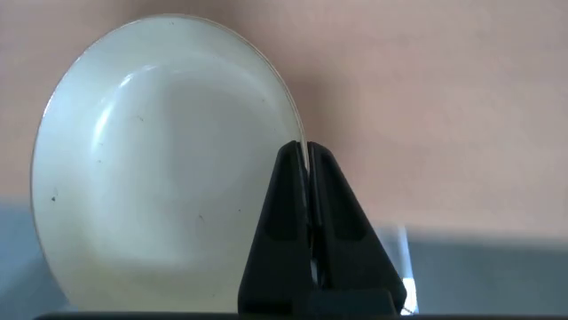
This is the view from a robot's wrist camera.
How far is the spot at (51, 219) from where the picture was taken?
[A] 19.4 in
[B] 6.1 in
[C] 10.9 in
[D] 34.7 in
[B] 6.1 in
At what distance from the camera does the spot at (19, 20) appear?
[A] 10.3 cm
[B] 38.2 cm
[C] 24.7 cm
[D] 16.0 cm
[C] 24.7 cm
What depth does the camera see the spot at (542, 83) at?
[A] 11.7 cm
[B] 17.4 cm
[B] 17.4 cm
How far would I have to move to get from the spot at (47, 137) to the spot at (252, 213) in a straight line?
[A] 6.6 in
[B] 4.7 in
[B] 4.7 in
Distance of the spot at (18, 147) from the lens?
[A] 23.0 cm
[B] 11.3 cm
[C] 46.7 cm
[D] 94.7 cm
[A] 23.0 cm
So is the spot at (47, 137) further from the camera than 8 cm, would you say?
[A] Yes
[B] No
[A] Yes
